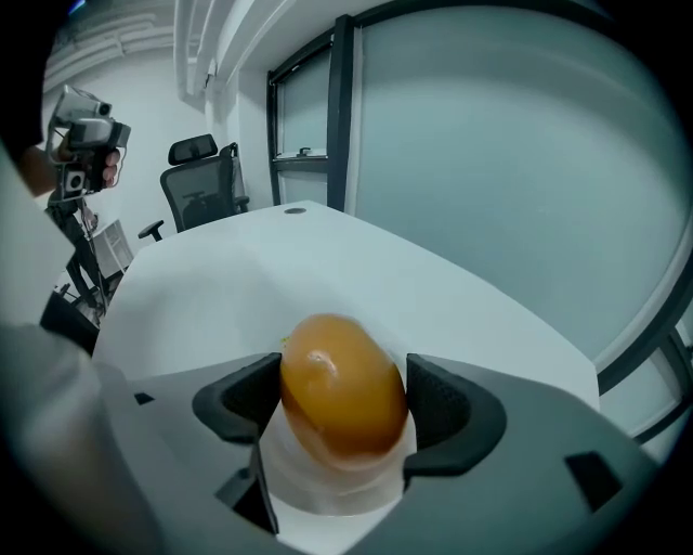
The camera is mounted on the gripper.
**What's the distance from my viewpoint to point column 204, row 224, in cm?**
about 42.1 centimeters

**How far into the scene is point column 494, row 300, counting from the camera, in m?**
about 0.235 meters

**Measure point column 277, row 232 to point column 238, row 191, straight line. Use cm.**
about 148.7 centimeters

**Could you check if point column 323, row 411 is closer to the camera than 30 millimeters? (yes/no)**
no

